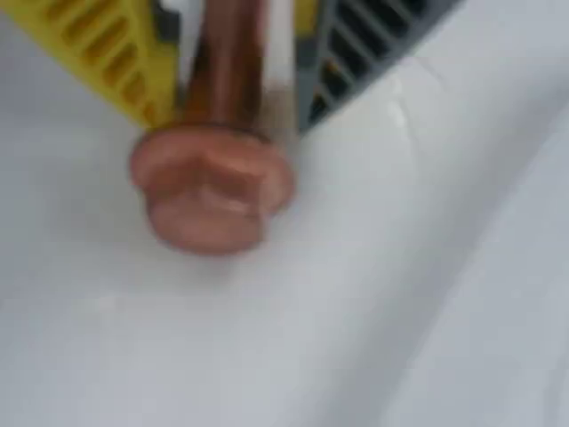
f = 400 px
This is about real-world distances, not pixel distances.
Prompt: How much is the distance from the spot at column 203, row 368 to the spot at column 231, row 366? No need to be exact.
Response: Looks like 10 mm.

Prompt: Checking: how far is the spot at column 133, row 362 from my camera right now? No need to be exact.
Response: The camera is 135 mm from the spot at column 133, row 362.

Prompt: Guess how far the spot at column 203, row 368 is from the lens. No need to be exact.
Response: About 137 mm from the camera.

